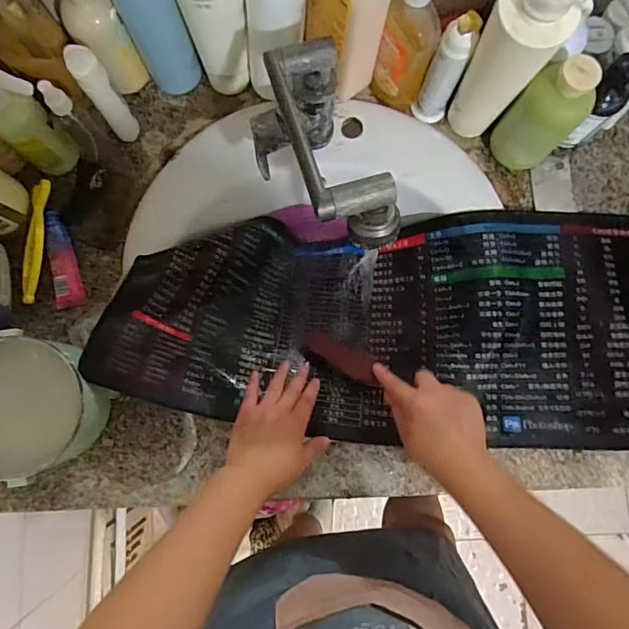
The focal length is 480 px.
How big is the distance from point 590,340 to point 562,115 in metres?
0.271

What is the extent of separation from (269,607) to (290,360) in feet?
0.883

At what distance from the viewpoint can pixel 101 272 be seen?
0.598m

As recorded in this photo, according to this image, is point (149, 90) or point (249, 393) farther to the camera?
point (149, 90)

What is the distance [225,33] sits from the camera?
525mm

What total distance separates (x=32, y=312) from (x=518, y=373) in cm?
60.6

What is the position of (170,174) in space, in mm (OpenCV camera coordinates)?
(-184, -179, 613)

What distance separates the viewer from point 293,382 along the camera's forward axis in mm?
583

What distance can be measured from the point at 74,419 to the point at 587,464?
0.599 m

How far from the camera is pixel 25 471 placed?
488 millimetres

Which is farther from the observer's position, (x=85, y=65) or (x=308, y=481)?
(x=308, y=481)

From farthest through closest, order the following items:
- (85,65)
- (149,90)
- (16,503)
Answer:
(149,90), (16,503), (85,65)

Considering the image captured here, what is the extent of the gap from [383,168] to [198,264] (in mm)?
275

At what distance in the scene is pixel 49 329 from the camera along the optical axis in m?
0.593

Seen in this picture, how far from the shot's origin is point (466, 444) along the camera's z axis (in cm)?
46.7

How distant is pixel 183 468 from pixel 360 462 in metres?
0.214

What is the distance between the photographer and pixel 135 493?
22.56 inches

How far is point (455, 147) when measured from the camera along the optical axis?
25.21 inches

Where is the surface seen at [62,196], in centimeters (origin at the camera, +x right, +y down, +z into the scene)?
(-31.5, -14.8, 59.8)

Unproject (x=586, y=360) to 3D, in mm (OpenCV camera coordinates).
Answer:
(339, 57, 597)

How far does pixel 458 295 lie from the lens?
615 millimetres

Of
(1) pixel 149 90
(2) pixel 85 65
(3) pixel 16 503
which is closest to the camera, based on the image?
(2) pixel 85 65

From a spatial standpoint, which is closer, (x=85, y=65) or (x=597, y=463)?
(x=85, y=65)
